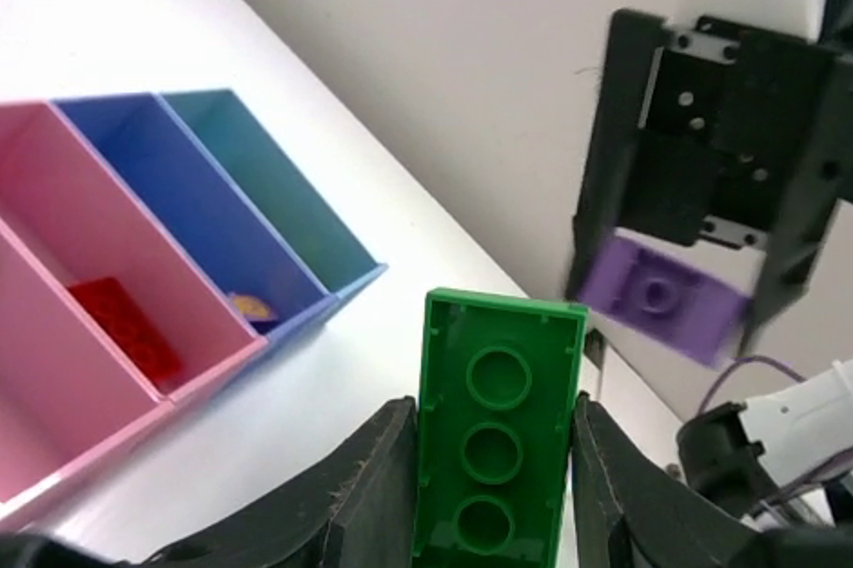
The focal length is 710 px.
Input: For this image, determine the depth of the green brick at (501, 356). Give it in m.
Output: Approx. 0.140 m.
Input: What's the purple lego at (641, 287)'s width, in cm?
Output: Approx. 3.1 cm.
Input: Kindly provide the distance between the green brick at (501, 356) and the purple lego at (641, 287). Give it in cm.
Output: Approx. 14.9 cm.
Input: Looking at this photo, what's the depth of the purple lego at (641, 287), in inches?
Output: Approx. 11.0 in.
